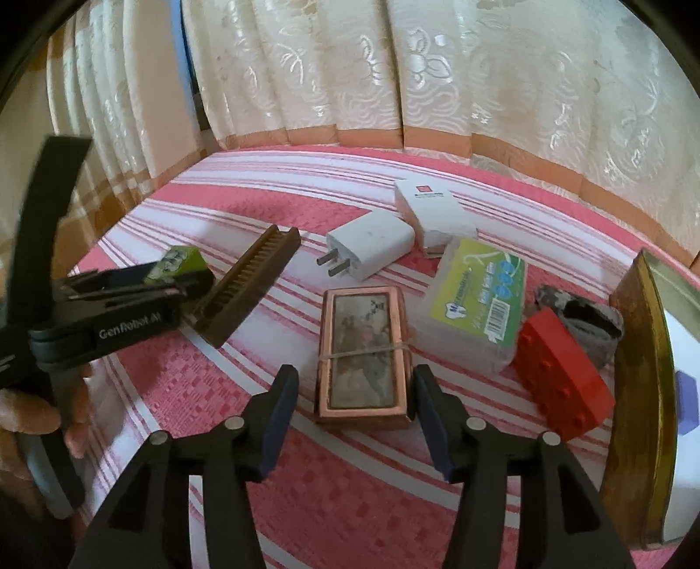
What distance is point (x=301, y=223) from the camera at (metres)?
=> The depth is 0.220 metres.
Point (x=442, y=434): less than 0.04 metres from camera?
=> no
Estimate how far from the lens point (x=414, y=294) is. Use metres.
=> It's about 0.161 metres away.
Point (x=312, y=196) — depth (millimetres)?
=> Looks like 252 millimetres.
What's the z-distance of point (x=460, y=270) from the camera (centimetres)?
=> That's 13.6 centimetres.
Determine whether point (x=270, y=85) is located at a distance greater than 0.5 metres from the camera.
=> no
